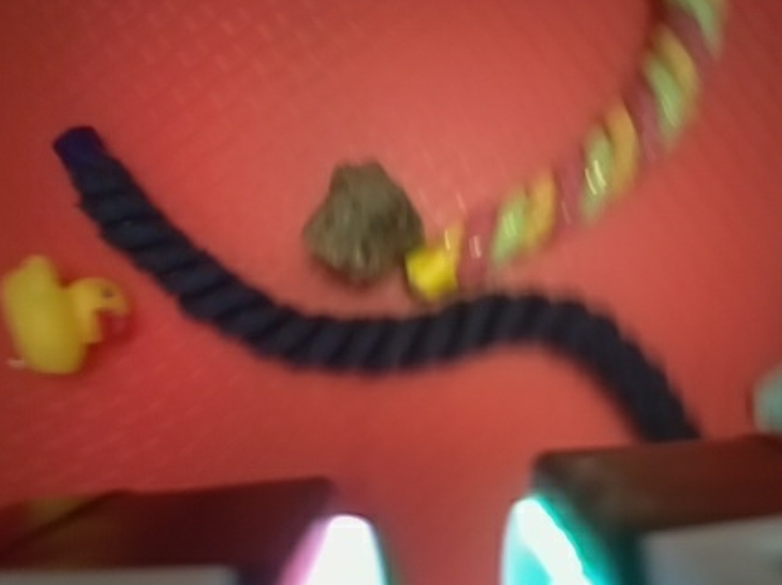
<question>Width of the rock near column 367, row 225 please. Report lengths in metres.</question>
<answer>about 0.030 m</answer>
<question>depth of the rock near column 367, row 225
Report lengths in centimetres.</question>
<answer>about 16.8 cm</answer>
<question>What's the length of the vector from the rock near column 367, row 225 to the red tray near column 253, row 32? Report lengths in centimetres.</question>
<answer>about 7.2 cm</answer>
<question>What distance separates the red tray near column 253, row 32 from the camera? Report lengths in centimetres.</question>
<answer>about 18.0 cm</answer>
